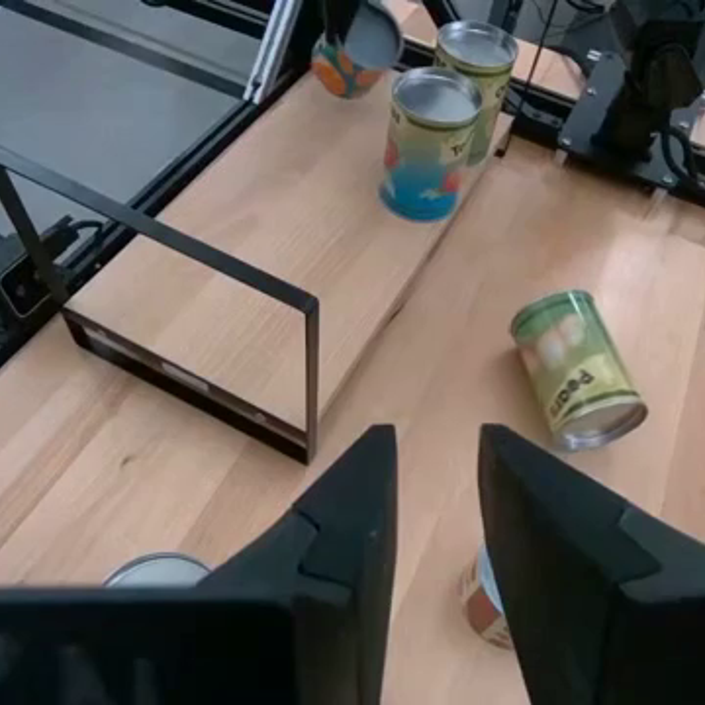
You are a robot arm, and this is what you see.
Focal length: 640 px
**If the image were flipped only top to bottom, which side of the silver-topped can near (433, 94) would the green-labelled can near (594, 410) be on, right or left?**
right

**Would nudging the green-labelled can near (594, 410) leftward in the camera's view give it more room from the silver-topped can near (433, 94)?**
no

